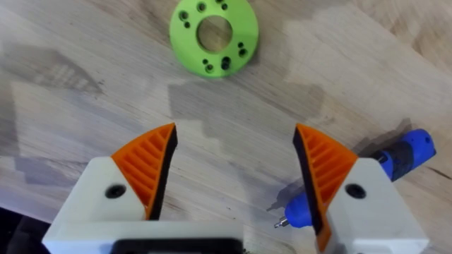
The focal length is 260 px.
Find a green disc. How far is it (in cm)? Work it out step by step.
Pixel: (214, 64)
Edges: (170, 38), (258, 38)
Apparent size = 258 - 170 = 88 px
Actual size ~ 9.1 cm
Depth = focal length * actual size / apparent size = 260 * 9.1 / 88 = 26.9 cm
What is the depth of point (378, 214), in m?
0.10
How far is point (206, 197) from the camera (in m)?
0.38
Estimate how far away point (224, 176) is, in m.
0.36
